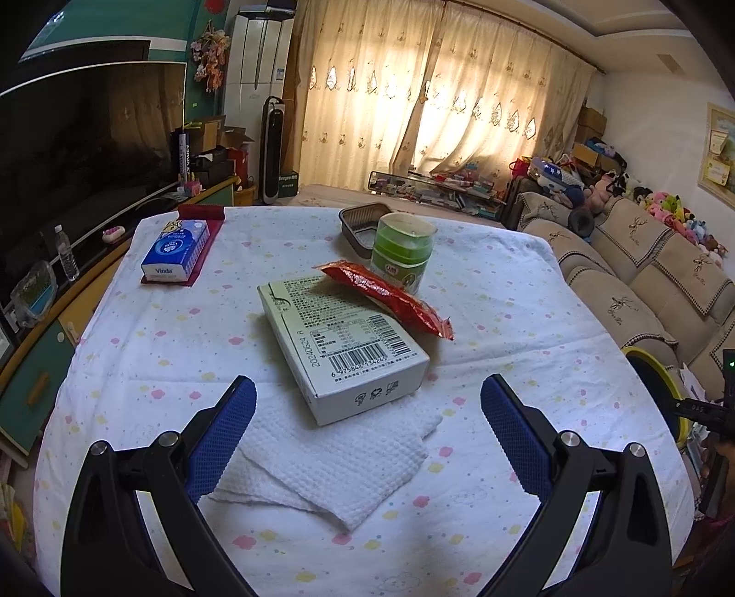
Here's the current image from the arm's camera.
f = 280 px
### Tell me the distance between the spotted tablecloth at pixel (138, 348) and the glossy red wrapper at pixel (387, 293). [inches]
About 7.8in

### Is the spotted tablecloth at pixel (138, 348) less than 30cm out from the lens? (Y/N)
Y

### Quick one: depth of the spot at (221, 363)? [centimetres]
About 17.7cm

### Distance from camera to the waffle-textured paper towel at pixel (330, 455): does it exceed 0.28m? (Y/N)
N

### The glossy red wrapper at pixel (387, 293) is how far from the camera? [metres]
About 0.192m

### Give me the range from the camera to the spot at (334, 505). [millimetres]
About 115mm

